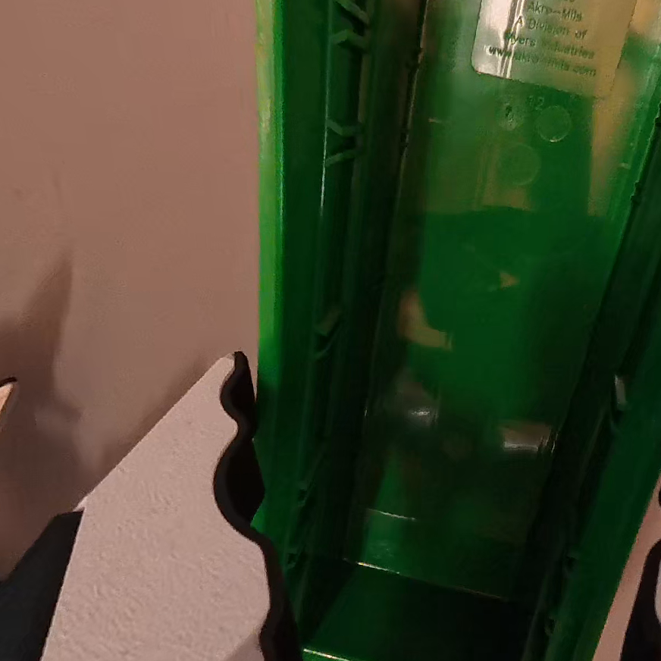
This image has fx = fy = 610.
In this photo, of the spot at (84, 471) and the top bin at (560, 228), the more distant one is the spot at (84, 471).
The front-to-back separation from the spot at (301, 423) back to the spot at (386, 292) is 0.047 meters.
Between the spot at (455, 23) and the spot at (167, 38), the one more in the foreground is the spot at (455, 23).
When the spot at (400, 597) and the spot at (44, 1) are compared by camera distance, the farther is the spot at (44, 1).
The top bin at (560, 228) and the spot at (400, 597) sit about 0.158 meters from each other.
